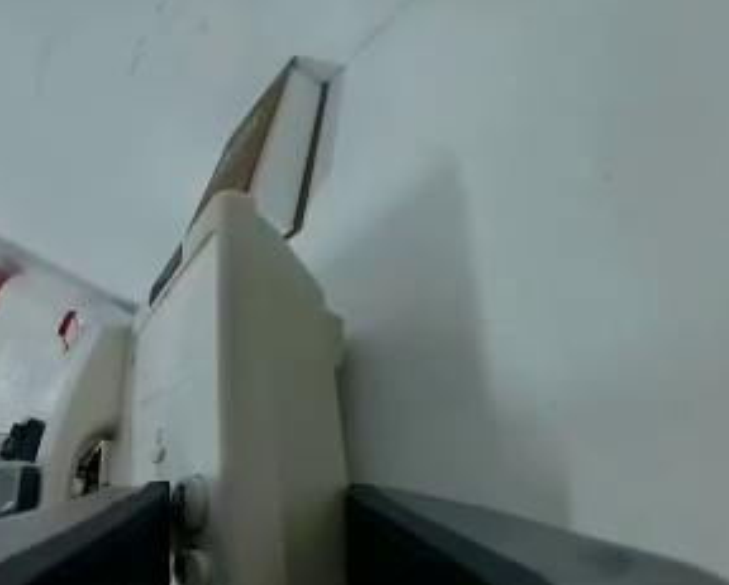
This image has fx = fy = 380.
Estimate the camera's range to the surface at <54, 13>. 27.2 cm
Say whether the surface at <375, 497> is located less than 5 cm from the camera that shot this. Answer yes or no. No
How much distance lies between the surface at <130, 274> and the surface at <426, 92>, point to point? 70.3 cm
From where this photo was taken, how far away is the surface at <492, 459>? 10.5 cm
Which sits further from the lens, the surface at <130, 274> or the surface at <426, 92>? The surface at <130, 274>
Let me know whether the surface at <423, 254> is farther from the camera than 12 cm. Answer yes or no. Yes
